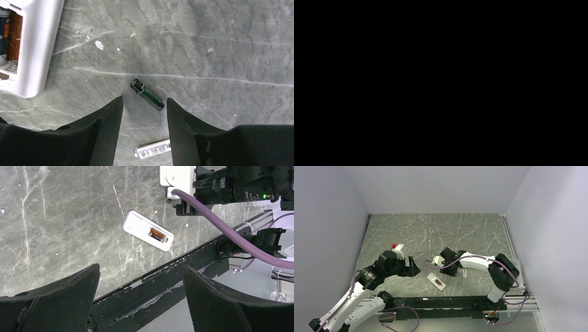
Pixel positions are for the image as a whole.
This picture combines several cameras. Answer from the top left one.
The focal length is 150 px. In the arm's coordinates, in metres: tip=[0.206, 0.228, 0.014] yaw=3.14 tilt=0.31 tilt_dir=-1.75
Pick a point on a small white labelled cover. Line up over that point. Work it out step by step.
Small white labelled cover: at (153, 150)
Where the gripper would land: (143, 101)
Error right in the image ≈ 0.010 m
Error up in the image ≈ -0.090 m
Image right, in the arm's axes = (cos(yaw), sin(yaw)) = (cos(3.14), sin(3.14)) = (-1.000, 0.002)
Image up, in the arm's axes = (-sin(yaw), cos(yaw)) = (-0.002, -1.000)
Move = error right * image right + error up * image up = 0.010 * (-1.000, 0.002) + (-0.090) * (-0.002, -1.000) = (-0.010, 0.090) m
Goal = tip + move = (0.206, 0.228) + (-0.010, 0.090) = (0.196, 0.318) m
Length of the move = sqrt((-0.010)^2 + 0.090^2) = 0.091 m
Lined up to begin with (within 0.02 m)? 0.091 >= 0.02, so no
